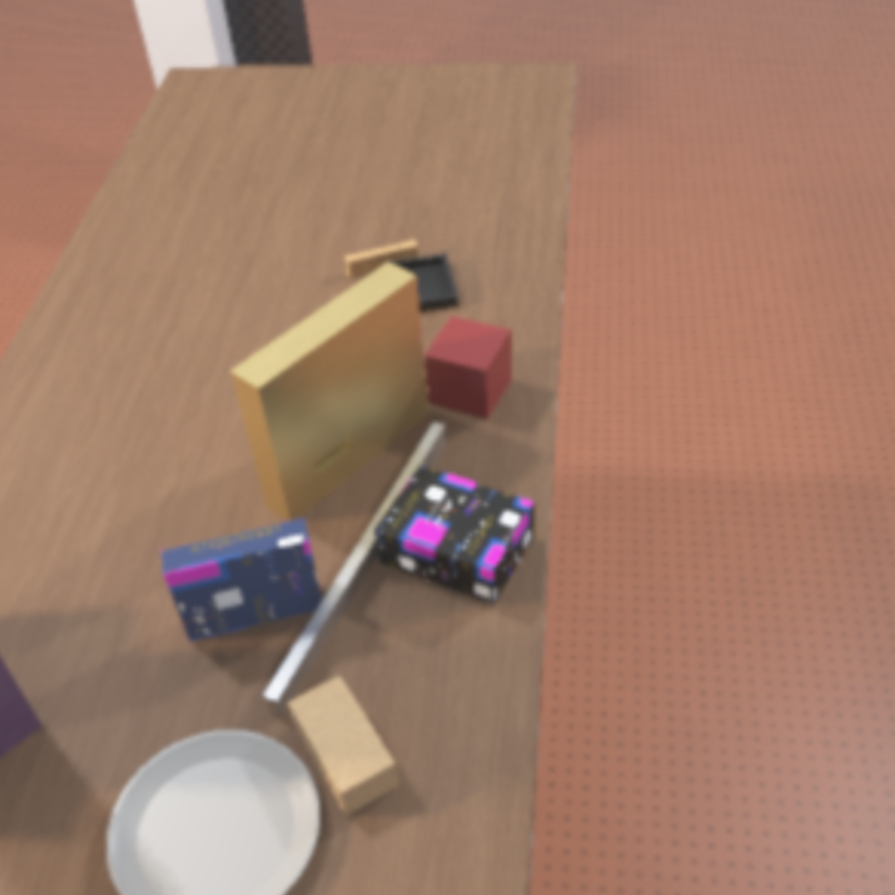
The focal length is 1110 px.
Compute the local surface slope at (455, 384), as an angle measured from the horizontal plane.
About 90°.
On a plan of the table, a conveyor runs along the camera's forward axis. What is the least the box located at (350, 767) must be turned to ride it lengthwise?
About 27°.
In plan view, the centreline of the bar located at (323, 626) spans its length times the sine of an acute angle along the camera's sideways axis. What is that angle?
About 27°.
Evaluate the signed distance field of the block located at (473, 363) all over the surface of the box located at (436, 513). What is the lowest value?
About 108 mm.
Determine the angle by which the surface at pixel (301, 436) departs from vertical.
About 0°.
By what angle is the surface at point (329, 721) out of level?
About 0°.
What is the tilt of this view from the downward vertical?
About 45°.
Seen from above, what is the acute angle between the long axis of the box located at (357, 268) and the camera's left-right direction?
About 18°.
